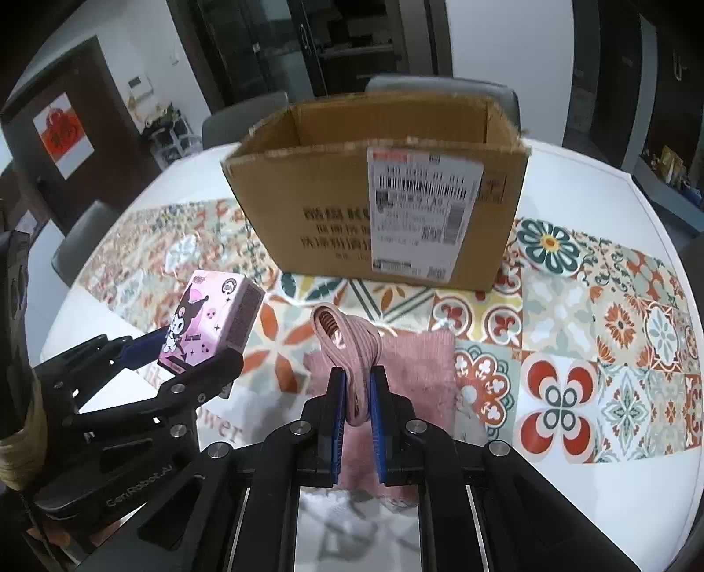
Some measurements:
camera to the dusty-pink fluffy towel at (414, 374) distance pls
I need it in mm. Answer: That's 195 mm.
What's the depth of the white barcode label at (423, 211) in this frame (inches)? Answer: The white barcode label at (423, 211) sits about 7.2 in away.
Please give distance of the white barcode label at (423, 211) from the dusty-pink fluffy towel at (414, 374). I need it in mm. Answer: I get 120 mm.
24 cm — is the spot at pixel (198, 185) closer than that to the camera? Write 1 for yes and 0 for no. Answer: 0
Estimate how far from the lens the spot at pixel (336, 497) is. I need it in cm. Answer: About 17.3 cm.
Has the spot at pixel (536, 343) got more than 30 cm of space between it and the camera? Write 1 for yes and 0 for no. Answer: 0
